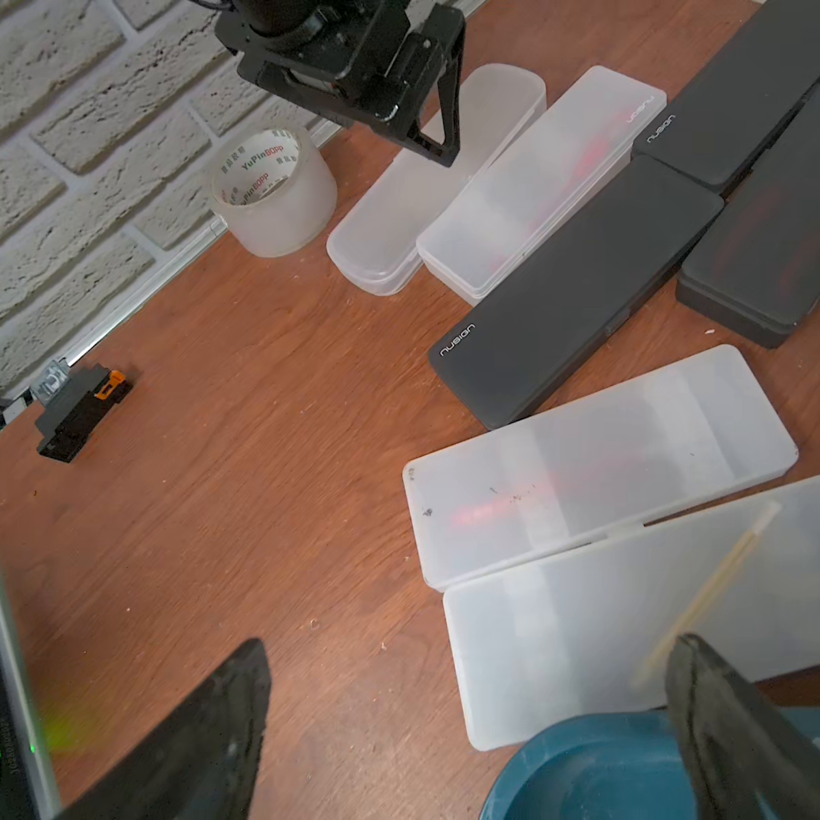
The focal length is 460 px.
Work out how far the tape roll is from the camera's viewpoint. about 36.4 cm
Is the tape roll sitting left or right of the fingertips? left
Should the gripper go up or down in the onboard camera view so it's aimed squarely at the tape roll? up
